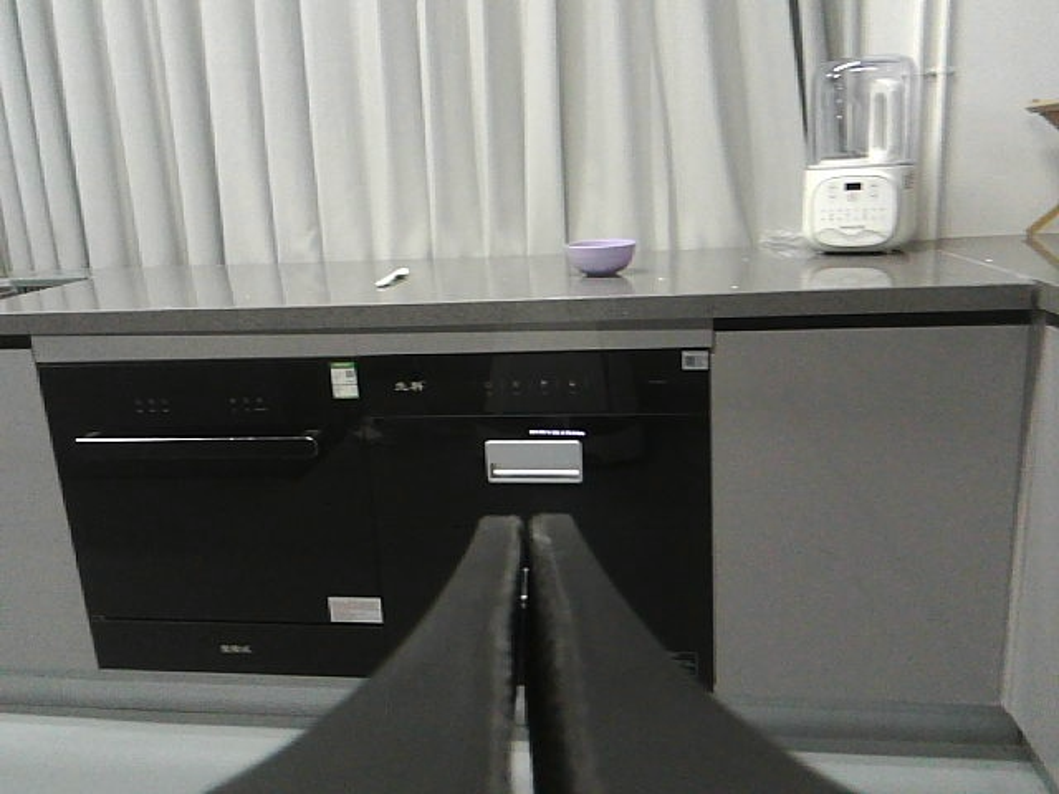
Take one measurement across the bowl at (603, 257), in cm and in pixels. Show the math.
True span ≈ 11.7 cm
Edge pixels: (566, 257), (631, 257)
Span in pixels = 631 - 566 = 65 px
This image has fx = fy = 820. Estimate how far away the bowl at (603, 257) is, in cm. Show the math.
Depth = focal length × true span / span in pixels = 820 × 11.7 / 65 = 147.6 cm
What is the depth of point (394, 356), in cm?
136.9
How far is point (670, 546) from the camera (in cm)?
139.4
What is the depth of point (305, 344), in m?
1.384
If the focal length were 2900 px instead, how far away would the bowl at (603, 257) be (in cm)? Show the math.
Depth = focal length × true span / span in pixels = 2900 × 11.7 / 65 = 522.0 cm
